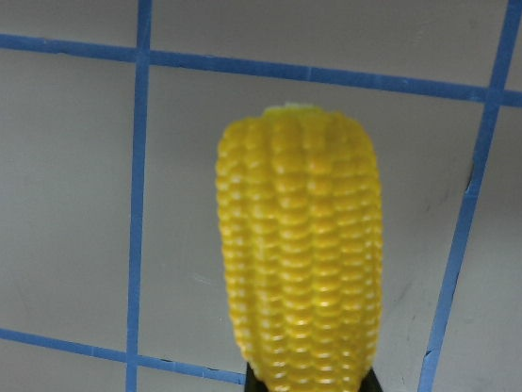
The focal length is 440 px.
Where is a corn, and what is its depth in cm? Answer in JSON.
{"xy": [299, 178], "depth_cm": 12.1}
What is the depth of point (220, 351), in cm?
35.2
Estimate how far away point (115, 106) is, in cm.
31.4
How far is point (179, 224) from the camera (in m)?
0.330
